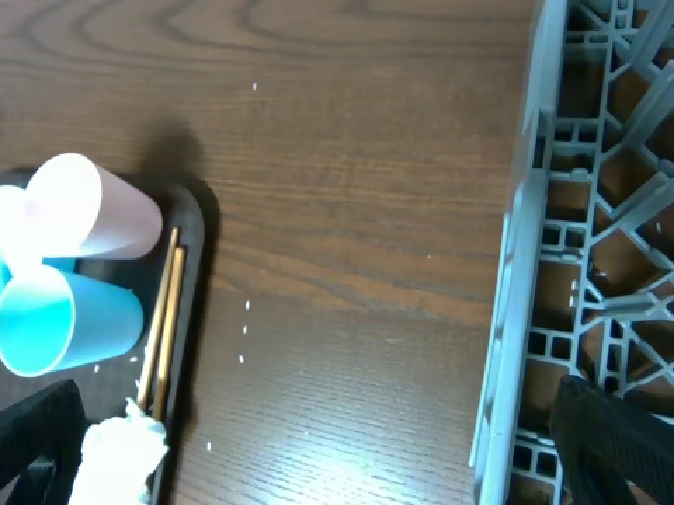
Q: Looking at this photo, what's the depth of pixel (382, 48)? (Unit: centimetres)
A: Around 35.8 centimetres.
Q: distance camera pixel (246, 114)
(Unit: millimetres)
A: 387 millimetres or so.
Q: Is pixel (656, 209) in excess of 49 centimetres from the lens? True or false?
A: False
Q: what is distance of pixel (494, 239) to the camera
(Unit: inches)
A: Pixel (494, 239) sits about 12.2 inches away.
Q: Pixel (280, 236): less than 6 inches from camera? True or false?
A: False
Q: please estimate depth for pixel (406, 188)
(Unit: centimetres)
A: 33.4 centimetres from the camera.
